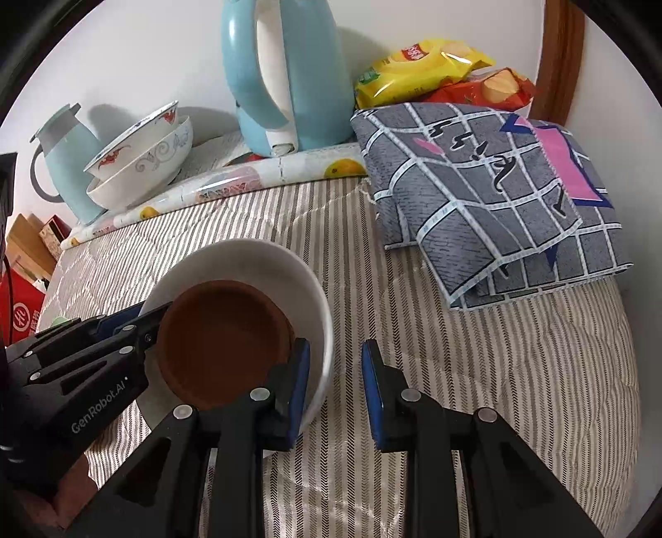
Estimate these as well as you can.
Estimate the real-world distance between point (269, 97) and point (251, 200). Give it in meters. 0.111 m
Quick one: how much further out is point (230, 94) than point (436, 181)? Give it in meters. 0.160 m
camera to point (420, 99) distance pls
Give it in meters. 0.237 m
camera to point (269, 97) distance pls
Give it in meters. 0.162 m
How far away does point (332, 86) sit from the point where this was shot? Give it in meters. 0.209 m
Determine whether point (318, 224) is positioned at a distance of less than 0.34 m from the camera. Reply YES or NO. YES
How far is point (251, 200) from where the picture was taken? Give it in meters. 0.245 m
